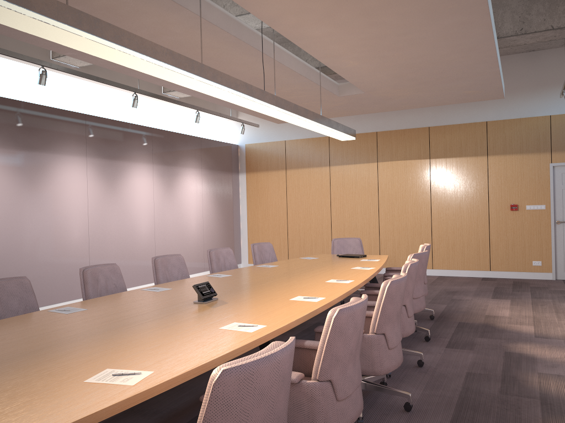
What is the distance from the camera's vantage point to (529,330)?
5.52 m

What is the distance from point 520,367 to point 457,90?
4225 millimetres

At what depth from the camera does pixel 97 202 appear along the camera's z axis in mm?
7964

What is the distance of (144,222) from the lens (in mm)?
8937

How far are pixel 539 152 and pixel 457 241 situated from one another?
224 cm

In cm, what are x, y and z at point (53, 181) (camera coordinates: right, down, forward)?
(-338, -44, 723)

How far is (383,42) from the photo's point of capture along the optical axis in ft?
16.1

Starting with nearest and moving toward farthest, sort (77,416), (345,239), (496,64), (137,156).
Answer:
(77,416), (496,64), (345,239), (137,156)

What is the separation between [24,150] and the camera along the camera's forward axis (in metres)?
6.81

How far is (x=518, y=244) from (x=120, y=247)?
7.31 m

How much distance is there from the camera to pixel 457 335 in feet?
17.6

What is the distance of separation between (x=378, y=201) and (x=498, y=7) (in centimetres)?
458

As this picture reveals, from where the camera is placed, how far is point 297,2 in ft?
12.9

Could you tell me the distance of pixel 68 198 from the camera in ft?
24.5

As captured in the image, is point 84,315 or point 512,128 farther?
point 512,128

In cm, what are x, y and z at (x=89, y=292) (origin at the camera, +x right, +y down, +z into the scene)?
(-174, 73, 441)

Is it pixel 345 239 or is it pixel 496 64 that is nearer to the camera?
pixel 496 64

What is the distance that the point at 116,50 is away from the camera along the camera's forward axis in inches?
113

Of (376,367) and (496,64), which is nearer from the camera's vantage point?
(376,367)

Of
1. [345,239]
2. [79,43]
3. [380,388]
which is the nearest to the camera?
[79,43]

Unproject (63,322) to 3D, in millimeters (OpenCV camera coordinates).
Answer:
(-1405, 712, 3134)

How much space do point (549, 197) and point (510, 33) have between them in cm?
362

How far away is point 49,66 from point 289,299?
415cm
